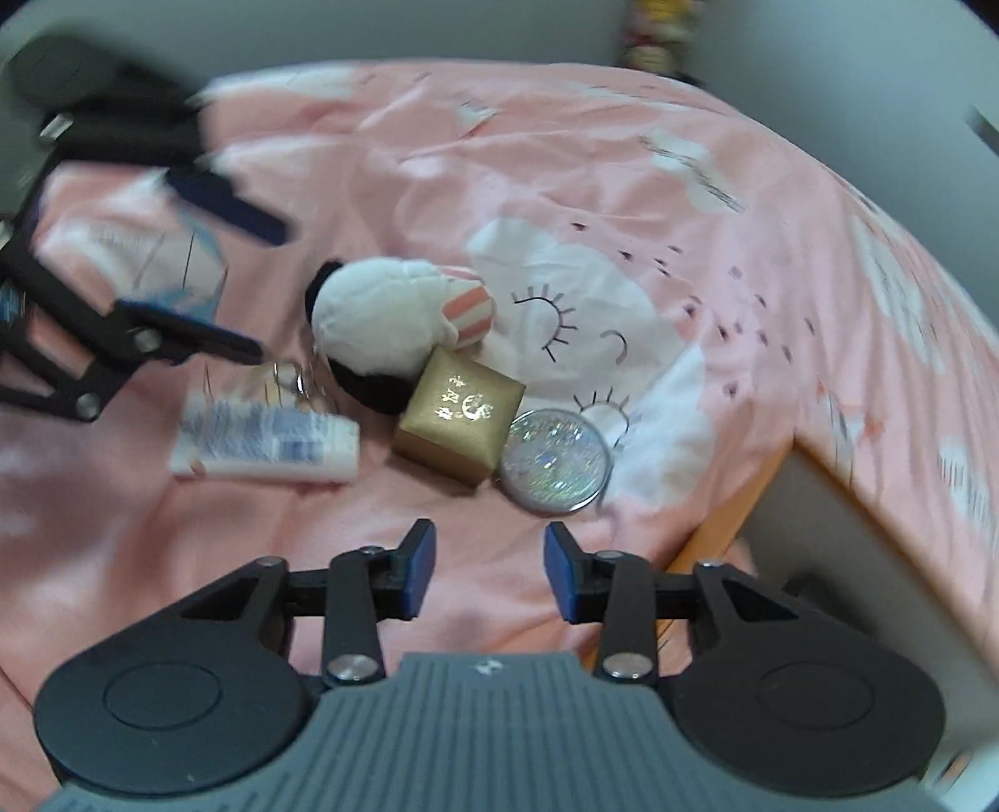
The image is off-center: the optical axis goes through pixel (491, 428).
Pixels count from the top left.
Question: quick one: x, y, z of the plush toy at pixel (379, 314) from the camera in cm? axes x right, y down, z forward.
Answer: -6.3, -5.9, 25.5

